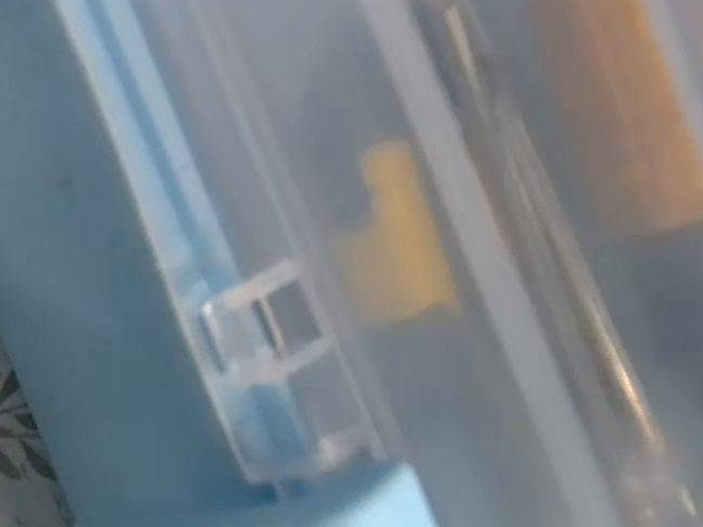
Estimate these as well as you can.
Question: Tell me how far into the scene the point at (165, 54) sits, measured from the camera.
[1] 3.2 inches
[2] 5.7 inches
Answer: [1]

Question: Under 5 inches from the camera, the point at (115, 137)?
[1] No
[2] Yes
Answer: [2]

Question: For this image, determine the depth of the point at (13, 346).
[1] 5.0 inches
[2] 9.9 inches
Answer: [1]

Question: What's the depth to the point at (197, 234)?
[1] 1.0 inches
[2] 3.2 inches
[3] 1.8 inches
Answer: [2]

